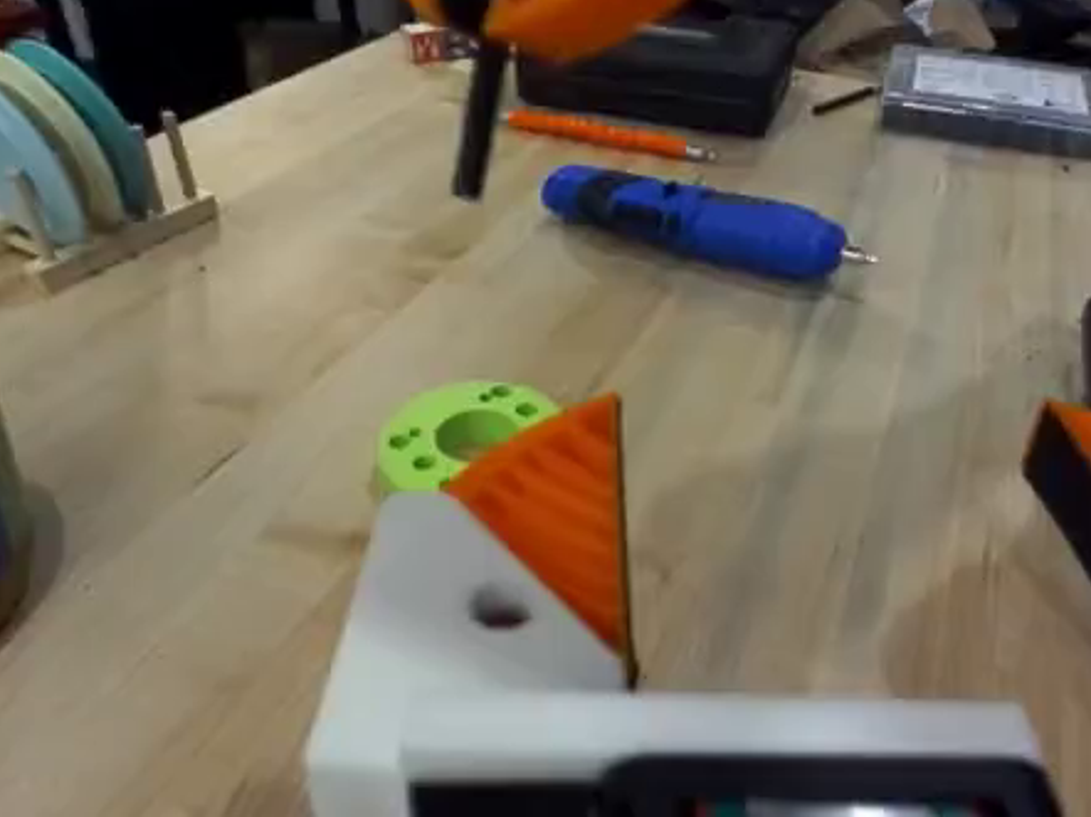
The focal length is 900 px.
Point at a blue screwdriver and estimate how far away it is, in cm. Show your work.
Pixel: (771, 238)
Opposite edges: (542, 192), (878, 259)
Size in pixels = sqrt((878 - 542)^2 + (259 - 192)^2) = 343 px
Actual size ≈ 23.0 cm
Depth = focal length * actual size / size in pixels = 900 * 23.0 / 343 = 60.3 cm
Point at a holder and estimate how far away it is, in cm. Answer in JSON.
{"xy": [60, 265], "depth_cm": 52.3}
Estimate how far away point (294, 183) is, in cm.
65.6
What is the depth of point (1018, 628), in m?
0.359
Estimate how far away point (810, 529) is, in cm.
39.8
